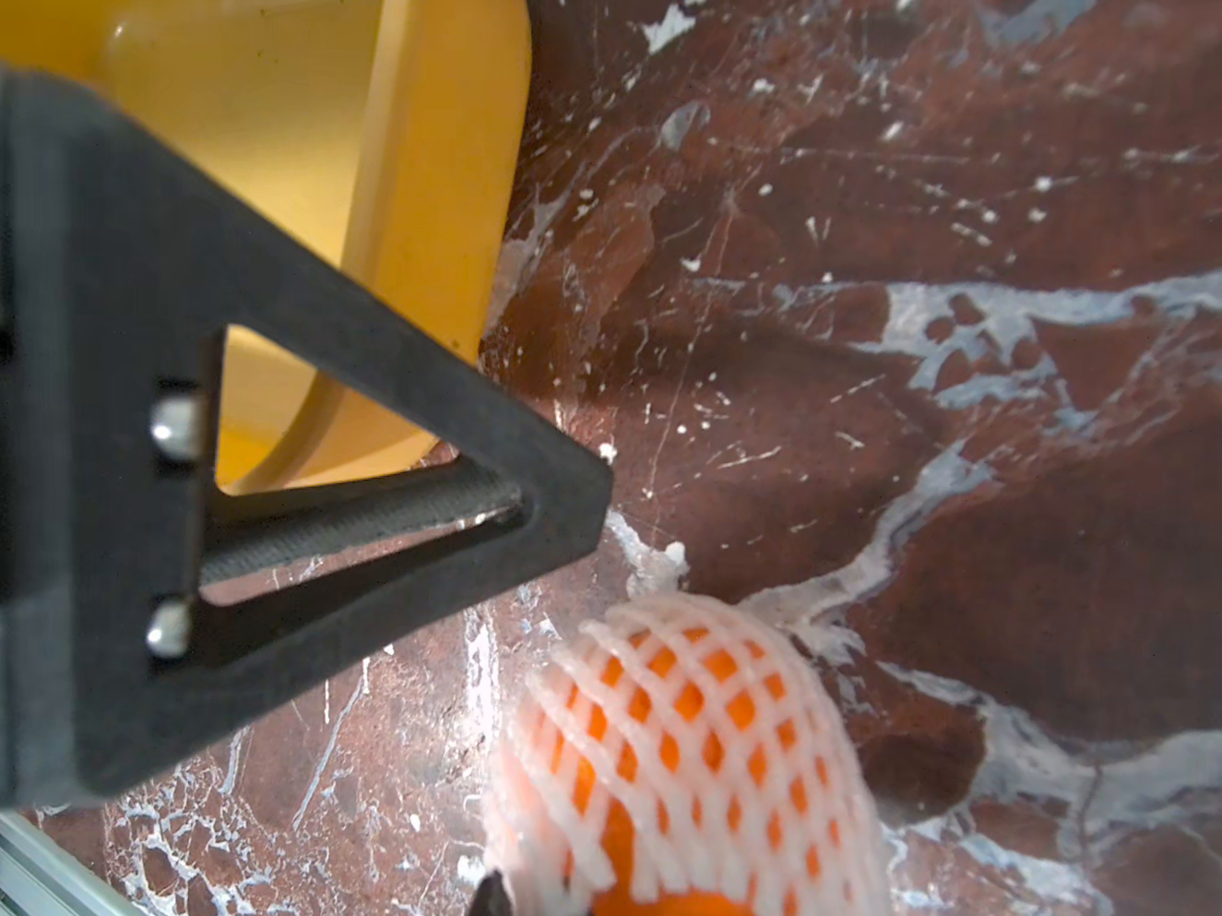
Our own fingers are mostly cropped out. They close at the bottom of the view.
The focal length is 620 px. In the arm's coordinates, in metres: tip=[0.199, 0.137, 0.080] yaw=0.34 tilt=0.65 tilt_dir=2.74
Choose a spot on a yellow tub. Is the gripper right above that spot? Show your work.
Yellow tub: at (374, 177)
Where the gripper would land: (528, 902)
Offset right in the picture ≈ -0.037 m
Offset up in the picture ≈ 0.114 m
Picture right, in the arm's axes = (cos(yaw), sin(yaw)) = (cos(0.34), sin(0.34)) = (0.943, 0.333)
Picture up, in the arm's axes = (-sin(yaw), cos(yaw)) = (-0.333, 0.943)
Move = offset right × picture right + offset up × picture up = -0.037 × (0.943, 0.333) + 0.114 × (-0.333, 0.943) = (-0.073, 0.095) m
Target = tip + move = (0.199, 0.137) + (-0.073, 0.095) = (0.126, 0.232) m
Length of the move = √((-0.073)² + 0.095²) = 0.120 m
Lined up (within 0.02 m)? 0.120 ≥ 0.02, so no
